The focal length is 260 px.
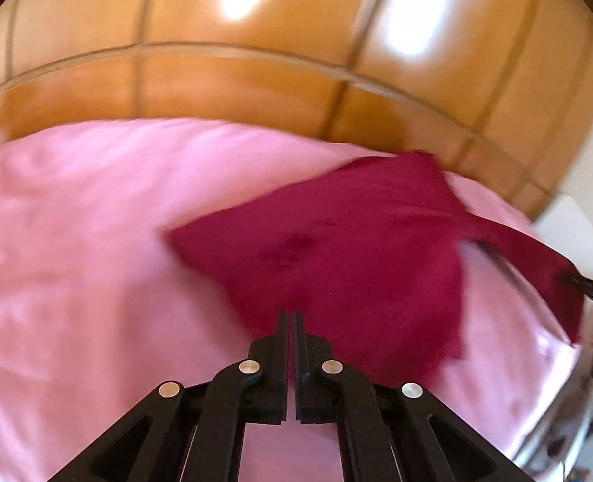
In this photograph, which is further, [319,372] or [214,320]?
[214,320]

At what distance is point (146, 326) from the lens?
129mm

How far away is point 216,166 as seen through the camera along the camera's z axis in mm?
256

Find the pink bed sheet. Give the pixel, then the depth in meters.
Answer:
[84,268], 0.136 meters

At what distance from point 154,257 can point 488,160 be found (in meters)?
0.826

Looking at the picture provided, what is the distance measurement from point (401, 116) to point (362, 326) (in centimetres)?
49.2

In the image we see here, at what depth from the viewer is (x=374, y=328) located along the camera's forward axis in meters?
0.163

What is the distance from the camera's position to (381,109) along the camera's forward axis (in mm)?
462

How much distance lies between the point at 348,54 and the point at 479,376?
517 millimetres

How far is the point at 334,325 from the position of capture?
157 mm

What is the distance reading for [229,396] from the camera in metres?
0.060

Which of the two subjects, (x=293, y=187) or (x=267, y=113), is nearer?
(x=293, y=187)

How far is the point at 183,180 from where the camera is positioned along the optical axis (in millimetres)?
226

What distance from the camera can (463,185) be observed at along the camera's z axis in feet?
1.626

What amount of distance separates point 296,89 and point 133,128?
0.293 metres

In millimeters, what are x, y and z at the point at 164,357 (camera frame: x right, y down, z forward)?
(-75, 66, 121)

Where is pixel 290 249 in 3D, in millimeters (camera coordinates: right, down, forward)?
(-4, 6, 187)

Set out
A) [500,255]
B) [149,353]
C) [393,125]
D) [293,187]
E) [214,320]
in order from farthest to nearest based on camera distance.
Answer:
[393,125] → [500,255] → [293,187] → [214,320] → [149,353]

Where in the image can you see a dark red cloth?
(354, 259)
